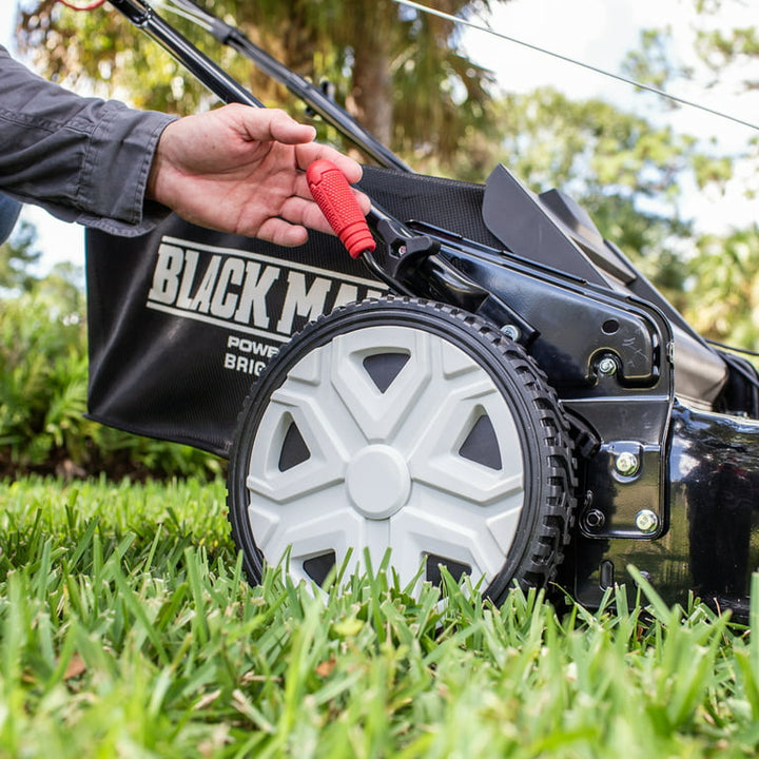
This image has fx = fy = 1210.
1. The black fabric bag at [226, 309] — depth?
117.6 cm
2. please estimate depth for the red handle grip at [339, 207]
101.6 cm
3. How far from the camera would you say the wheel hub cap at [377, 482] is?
94.1 cm
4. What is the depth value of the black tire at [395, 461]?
93.9 cm
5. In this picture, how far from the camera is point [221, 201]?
111.9 cm
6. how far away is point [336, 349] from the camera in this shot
97.7 cm
